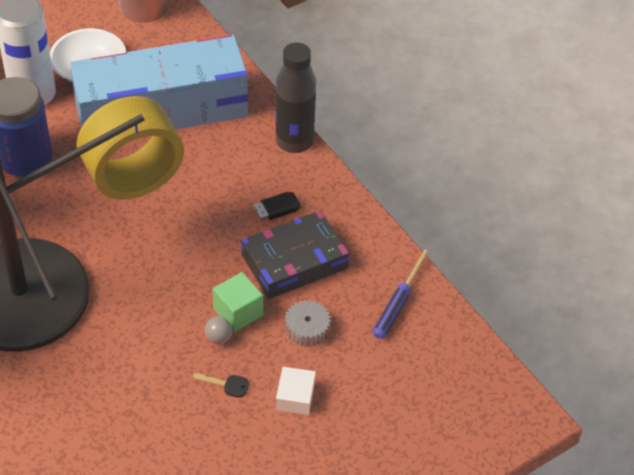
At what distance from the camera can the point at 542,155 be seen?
2.773 m

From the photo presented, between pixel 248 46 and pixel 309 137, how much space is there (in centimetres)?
133.9

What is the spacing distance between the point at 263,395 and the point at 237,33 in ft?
5.340

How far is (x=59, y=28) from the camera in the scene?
175.5cm

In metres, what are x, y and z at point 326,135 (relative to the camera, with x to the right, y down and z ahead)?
(0.019, -0.196, 2.788)

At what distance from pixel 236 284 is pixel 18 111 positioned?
298 mm

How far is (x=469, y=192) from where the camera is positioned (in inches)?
106.61

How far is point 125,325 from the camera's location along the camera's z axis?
148.5 cm

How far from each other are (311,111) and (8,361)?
42.7 centimetres

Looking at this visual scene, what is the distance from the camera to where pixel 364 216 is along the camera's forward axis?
5.199 feet

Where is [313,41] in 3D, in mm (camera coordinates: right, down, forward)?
(-7, -397, 2948)

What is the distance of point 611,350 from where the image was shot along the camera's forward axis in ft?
8.186

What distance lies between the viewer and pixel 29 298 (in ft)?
4.873

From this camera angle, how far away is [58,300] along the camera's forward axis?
148.5 centimetres

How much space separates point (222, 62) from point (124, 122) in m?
0.252

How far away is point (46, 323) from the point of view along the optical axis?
1.466m

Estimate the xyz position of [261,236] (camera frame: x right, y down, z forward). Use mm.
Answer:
(-58, -1, 1528)
